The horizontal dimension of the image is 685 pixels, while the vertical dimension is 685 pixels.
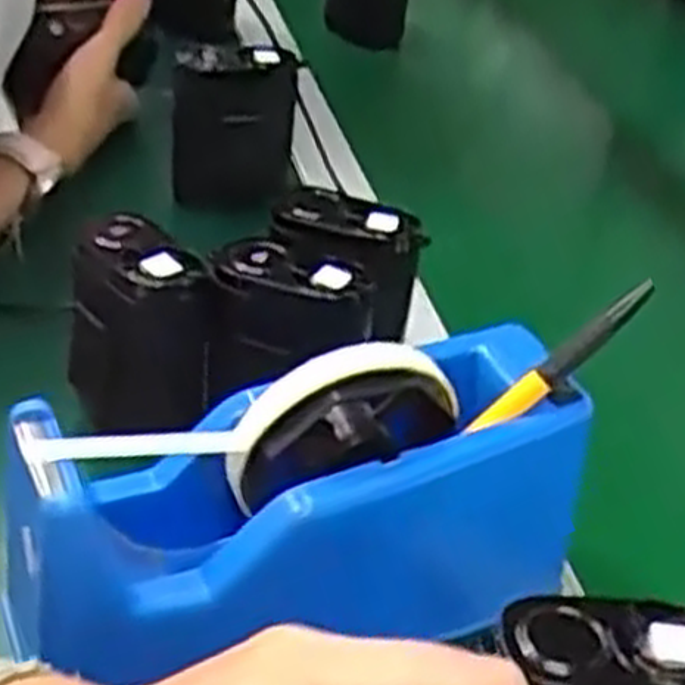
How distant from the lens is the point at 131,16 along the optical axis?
735mm

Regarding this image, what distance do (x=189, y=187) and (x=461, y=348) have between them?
336 millimetres

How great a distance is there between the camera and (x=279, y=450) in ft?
1.21

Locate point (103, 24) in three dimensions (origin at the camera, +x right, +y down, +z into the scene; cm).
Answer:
(-14.4, -18.8, 71.9)

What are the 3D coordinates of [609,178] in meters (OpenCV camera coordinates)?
(0.319, -0.190, 1.433)

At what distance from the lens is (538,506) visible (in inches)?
16.07

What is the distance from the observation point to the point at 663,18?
4.286 feet

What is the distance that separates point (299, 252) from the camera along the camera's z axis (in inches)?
19.21

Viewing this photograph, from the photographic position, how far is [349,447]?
0.39 metres

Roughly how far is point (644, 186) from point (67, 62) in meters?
0.86

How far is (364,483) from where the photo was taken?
371 mm

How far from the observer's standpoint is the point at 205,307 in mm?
461

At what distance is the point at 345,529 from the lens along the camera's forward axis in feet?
1.24

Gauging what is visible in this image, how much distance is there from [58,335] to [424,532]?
0.24 m

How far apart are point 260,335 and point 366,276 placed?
50mm

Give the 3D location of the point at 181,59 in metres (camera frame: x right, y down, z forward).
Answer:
(-0.089, -0.152, 0.654)
